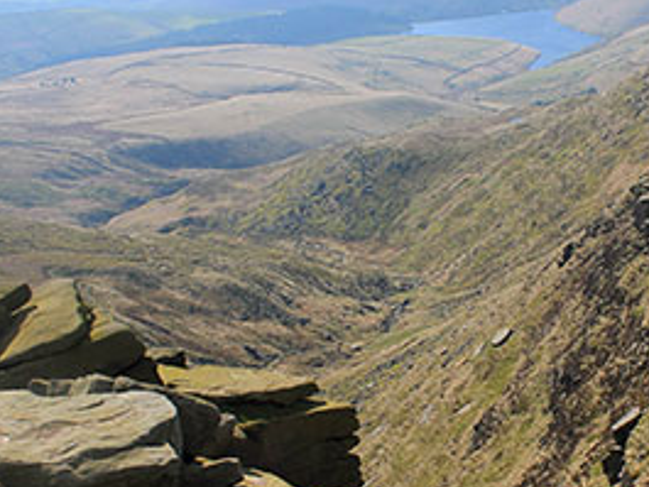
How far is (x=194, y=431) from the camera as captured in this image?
28389mm

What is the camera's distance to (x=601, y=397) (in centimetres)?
6629

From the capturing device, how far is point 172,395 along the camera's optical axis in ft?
95.5

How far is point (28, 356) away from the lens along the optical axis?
32509mm

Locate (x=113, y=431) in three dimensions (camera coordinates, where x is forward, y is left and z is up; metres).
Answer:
(23.74, 4.83, -4.44)

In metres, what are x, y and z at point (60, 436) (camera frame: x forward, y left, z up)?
(23.43, 5.96, -4.46)

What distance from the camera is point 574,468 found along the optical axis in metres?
56.9

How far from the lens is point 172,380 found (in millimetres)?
35606

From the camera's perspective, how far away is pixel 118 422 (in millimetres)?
24182

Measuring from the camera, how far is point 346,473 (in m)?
36.0

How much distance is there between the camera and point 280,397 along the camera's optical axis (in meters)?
35.7
